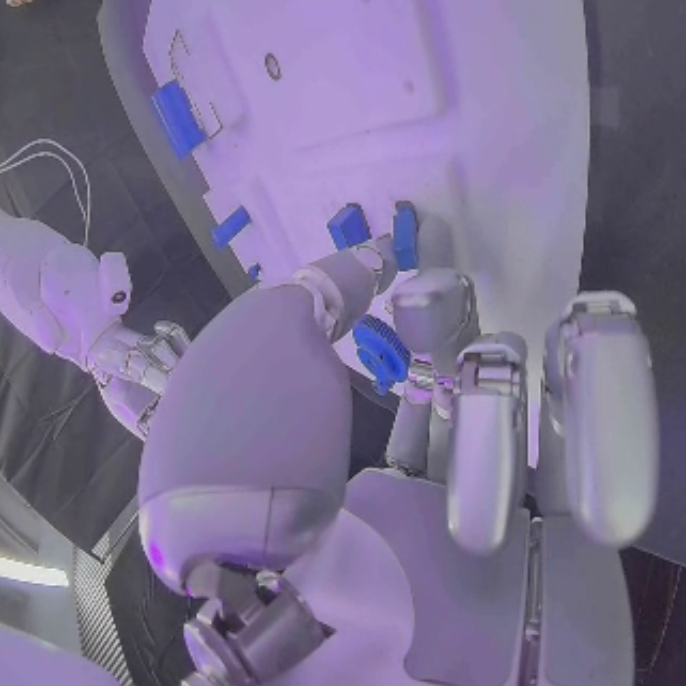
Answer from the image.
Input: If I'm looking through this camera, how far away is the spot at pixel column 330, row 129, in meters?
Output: approx. 0.130 m
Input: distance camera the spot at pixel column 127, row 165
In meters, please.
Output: approx. 0.815 m
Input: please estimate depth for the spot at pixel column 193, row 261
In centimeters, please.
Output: approx. 116.0 cm
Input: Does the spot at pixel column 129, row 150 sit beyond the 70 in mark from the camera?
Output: no
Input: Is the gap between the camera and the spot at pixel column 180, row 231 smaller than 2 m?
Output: yes
